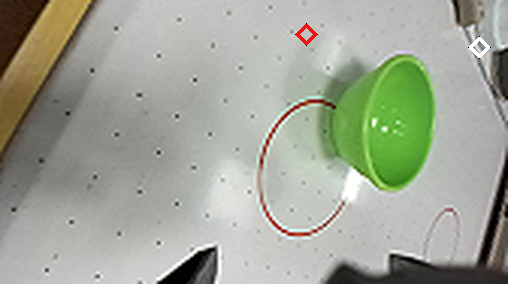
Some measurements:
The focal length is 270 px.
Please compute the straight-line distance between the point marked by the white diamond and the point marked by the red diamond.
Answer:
I'd say 0.39 meters.
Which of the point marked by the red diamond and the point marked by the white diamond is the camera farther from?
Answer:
the point marked by the white diamond
